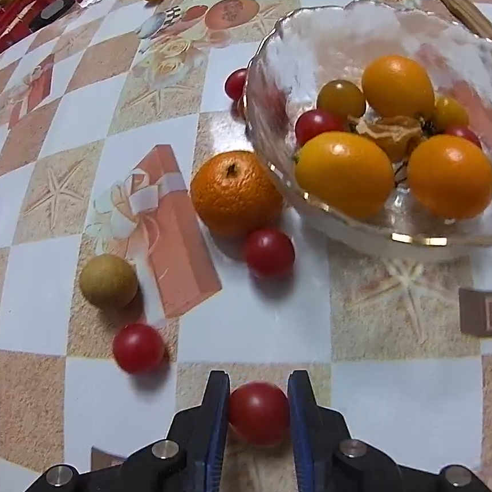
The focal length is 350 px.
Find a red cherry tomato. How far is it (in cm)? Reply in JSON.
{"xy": [257, 405], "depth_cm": 11.2}
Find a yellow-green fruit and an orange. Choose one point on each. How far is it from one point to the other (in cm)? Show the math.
Yellow-green fruit: pixel (108, 282), depth ≈ 13.6 cm
Orange: pixel (450, 174), depth ≈ 10.5 cm
Gap across the image ≈ 13.5 cm
Depth gap = 13.6 − 10.5 = 3.1 cm
Total distance = √(gap across the image² + depth gap²) = √(13.5² + 3.1²) = 13.9 cm
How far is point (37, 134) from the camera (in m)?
0.210
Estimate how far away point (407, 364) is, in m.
0.124
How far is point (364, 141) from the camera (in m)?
0.114
